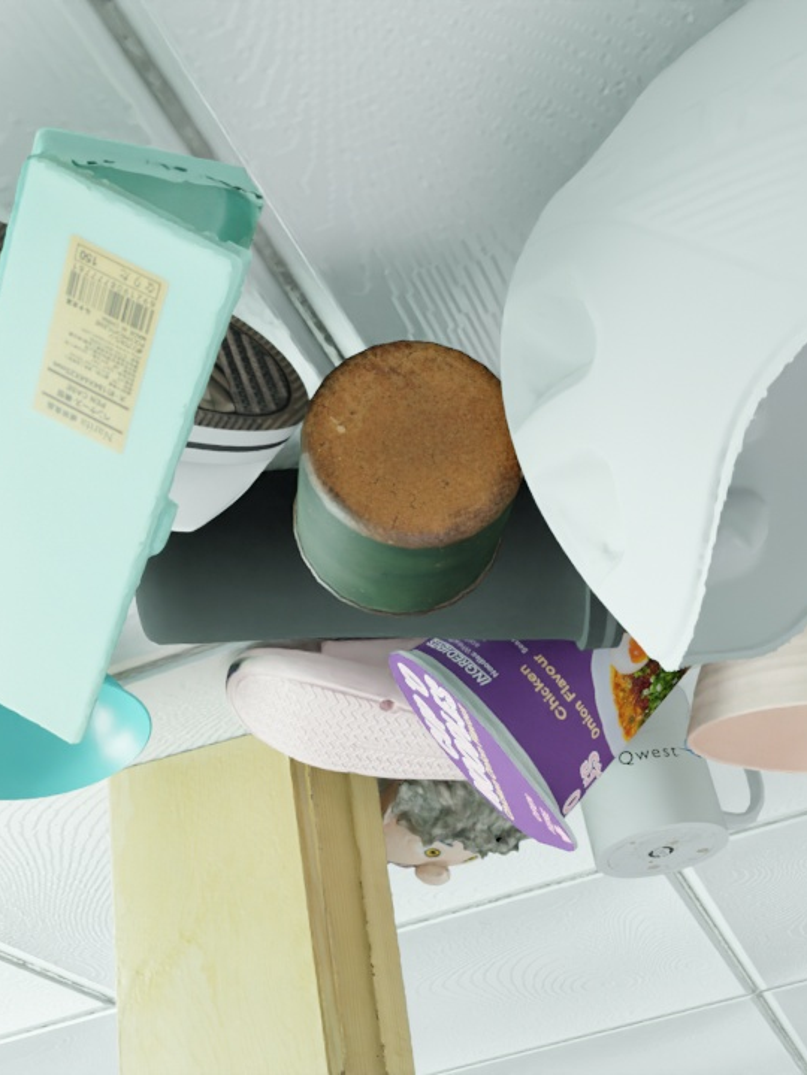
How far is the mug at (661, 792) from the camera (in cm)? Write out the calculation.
Edges: (613, 877), (746, 772)
Actual size across the line of sight ≈ 10.7 cm
Apparent size = √((746 - 613)² + (877 - 772)²) = 169 px
Focal length ≈ 1370 px
Distance from the camera = focal length · actual size / apparent size = 1370 · 10.7 / 169 = 86.7 cm
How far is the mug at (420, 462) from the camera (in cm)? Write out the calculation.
Edges: (406, 342), (406, 614)
Actual size across the line of sight ≈ 10.4 cm
Apparent size = 614 - 342 = 272 px
Distance from the camera = focal length · actual size / apparent size = 1370 · 10.4 / 272 = 52.4 cm
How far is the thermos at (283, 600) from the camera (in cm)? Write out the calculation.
Edges: (137, 616), (614, 619)
Actual size across the line of sight ≈ 21.3 cm
Apparent size = √((614 - 137)² + (619 - 616)²) = 477 px
Distance from the camera = focal length · actual size / apparent size = 1370 · 21.3 / 477 = 61.2 cm
